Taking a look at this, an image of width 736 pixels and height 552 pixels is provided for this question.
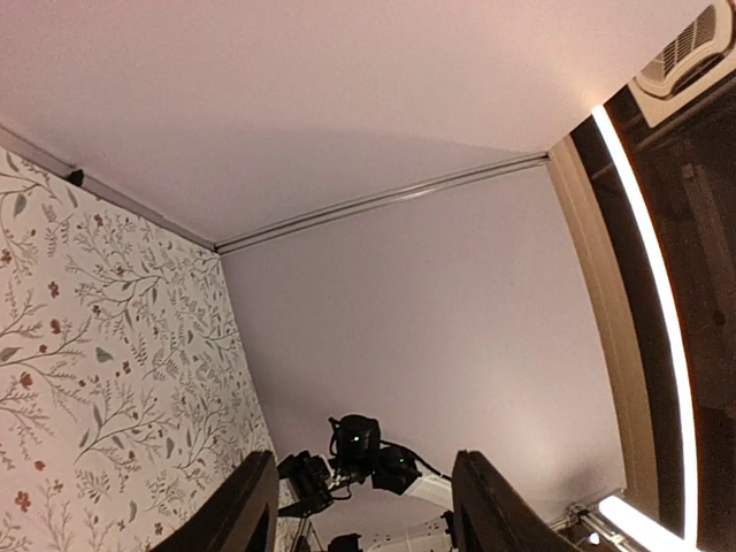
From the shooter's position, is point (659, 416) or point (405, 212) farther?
point (659, 416)

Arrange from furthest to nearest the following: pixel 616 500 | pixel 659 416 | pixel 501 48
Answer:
pixel 659 416, pixel 616 500, pixel 501 48

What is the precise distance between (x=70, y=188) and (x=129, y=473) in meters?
0.342

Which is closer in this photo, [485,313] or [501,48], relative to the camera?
[501,48]

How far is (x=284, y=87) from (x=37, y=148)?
0.307m

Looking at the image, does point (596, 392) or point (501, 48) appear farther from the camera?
point (596, 392)

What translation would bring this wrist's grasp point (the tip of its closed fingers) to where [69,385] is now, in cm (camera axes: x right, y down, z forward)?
(-29.2, 6.2, 20.8)

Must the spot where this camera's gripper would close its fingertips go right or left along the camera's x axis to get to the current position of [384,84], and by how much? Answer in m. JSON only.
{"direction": "right", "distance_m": 0.027}

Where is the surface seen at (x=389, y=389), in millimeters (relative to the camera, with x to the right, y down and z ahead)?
(62, 297, 954)

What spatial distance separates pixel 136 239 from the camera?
528 mm

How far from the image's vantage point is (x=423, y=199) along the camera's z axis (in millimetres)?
1009

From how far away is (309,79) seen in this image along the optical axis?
0.433 m

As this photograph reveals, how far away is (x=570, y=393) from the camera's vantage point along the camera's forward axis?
3.138 feet

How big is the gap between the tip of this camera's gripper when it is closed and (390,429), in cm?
92.2

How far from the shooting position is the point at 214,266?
865mm

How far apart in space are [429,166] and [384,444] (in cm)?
62.0

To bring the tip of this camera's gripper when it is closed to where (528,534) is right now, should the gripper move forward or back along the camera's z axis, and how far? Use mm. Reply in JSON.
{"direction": "back", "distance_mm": 39}

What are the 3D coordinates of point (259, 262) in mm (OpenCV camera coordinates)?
(-270, -20, 985)

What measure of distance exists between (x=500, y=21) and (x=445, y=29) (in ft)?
0.246

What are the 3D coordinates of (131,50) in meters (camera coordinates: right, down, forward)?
(-0.214, -0.202, 0.277)

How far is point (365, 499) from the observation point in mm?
923

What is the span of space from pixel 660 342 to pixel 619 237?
688 millimetres

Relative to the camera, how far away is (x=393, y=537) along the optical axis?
69.0cm

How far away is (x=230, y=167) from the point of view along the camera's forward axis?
59.4cm

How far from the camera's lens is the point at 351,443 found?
612 millimetres

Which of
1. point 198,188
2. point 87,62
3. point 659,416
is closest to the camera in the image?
point 87,62

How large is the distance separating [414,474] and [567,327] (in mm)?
621
